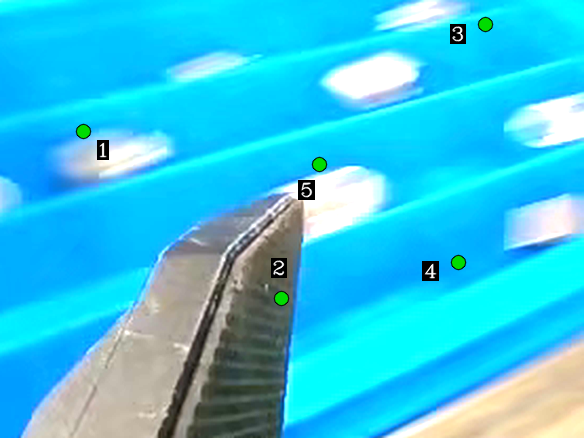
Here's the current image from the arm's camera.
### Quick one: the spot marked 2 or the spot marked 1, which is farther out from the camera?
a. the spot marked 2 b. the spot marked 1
b.

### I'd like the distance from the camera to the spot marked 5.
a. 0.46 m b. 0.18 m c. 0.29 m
c.

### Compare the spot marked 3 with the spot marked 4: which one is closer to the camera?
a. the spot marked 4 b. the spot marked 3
a.

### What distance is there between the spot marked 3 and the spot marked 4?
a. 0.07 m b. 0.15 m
b.

